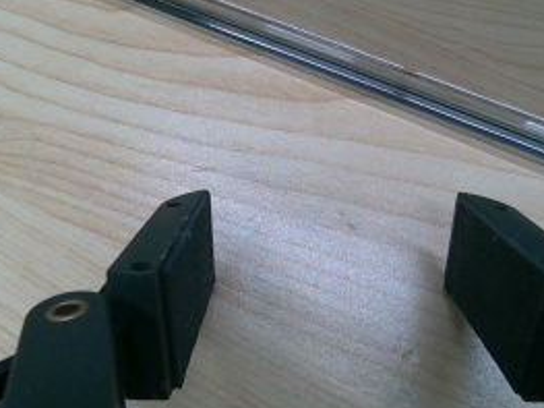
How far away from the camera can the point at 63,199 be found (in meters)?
0.120

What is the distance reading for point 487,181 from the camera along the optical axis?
118 mm

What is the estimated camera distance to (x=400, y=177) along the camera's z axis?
11.9cm

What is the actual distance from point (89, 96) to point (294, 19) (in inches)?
2.77

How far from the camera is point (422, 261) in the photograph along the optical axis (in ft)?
0.351

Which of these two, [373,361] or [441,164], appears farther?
[441,164]

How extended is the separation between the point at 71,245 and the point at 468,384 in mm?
98

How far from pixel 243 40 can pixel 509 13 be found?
9.2cm

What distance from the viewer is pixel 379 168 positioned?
121 millimetres

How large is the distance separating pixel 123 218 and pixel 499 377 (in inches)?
3.77

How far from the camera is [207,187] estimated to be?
4.73 inches

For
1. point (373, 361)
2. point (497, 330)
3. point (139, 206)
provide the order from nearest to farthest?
point (497, 330), point (373, 361), point (139, 206)

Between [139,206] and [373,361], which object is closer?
[373,361]

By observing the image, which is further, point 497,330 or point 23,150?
point 23,150

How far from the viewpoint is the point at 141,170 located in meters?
0.124

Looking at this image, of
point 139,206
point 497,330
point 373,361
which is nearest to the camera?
point 497,330

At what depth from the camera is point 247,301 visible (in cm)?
10.4

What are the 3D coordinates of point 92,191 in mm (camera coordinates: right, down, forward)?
(-47, -3, 121)

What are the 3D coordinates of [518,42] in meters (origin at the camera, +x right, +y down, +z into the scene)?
(0.081, -0.053, 0.143)

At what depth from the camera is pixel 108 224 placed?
0.380ft

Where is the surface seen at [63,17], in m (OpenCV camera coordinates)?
(-0.071, -0.064, 0.158)

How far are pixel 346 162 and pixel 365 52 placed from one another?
0.043 m

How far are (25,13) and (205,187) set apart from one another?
3.90 inches
